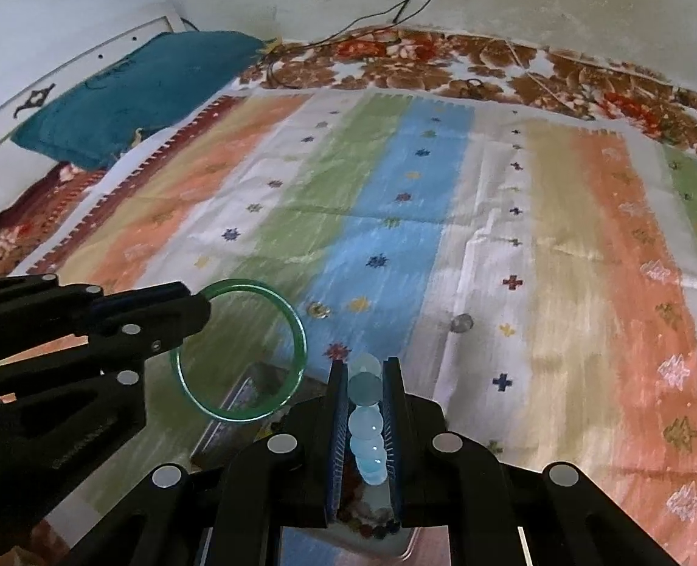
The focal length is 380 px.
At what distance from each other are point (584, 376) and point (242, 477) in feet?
1.001

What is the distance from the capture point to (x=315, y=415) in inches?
3.58

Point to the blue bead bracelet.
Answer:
(370, 428)

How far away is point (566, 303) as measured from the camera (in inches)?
12.56

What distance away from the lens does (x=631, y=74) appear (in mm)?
628

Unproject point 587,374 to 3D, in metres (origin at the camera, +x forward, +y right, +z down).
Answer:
(0.270, 0.206, 0.080)

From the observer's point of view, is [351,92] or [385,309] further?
[351,92]

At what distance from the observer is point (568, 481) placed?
60 millimetres

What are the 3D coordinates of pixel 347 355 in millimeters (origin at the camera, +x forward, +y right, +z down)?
(318, -1, 63)

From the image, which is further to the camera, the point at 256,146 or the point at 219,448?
the point at 256,146

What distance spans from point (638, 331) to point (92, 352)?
1.356ft

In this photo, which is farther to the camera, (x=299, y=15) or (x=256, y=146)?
(x=299, y=15)

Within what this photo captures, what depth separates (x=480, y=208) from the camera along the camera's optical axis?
426mm

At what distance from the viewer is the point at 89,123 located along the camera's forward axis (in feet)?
2.117

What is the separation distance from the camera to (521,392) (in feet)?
0.880

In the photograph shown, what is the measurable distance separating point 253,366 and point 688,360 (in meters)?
0.404

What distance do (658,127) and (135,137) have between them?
1122mm

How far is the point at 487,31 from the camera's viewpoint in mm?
753
